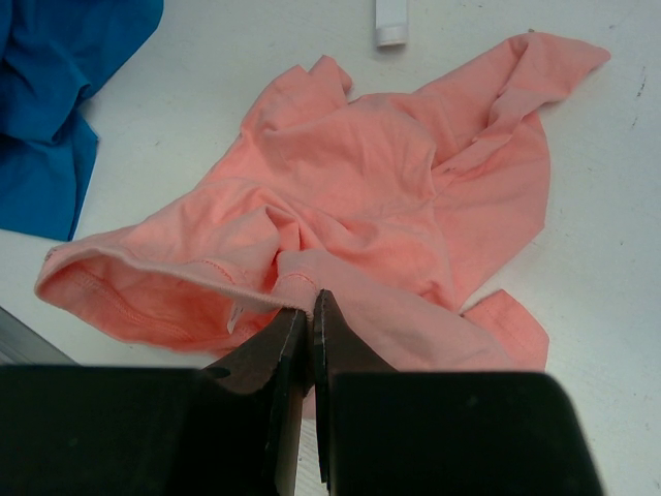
* **lens-to-fabric at x=382, y=176 distance (inches):** 12.5
* **pixel x=262, y=169 distance to camera (inches):** 13.8
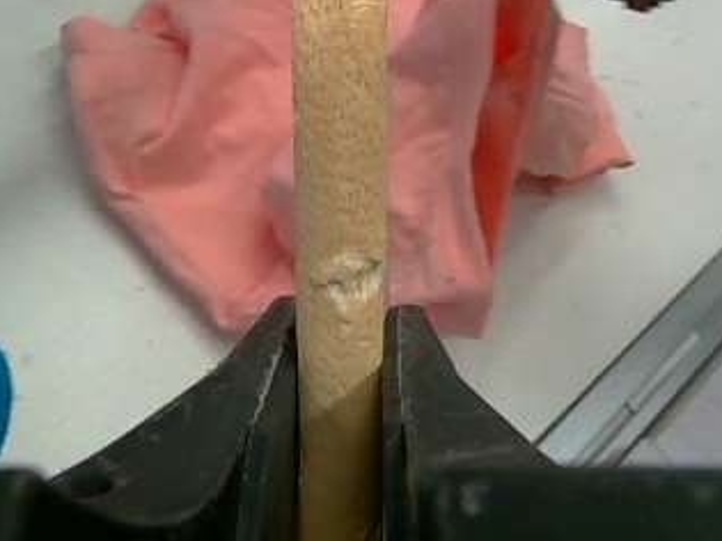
* **lens-to-t-shirt at x=186, y=99 distance (inches):** 18.8
* **pixel x=647, y=24 distance to camera (inches):** 26.1
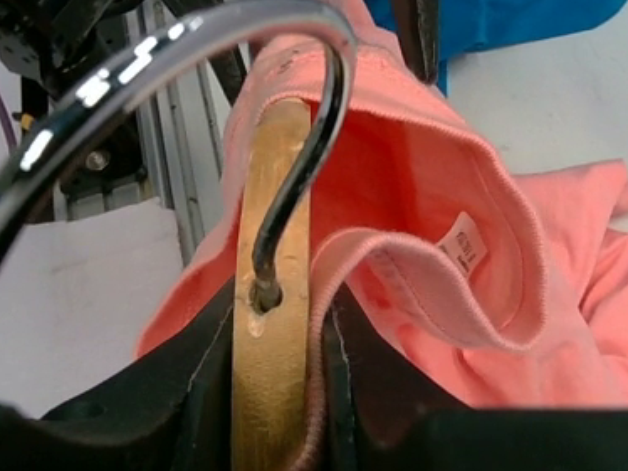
* **lens-to-pixel x=501, y=133 distance (inches):** 19.1
* **pixel x=539, y=41 distance to camera (inches):** 20.4
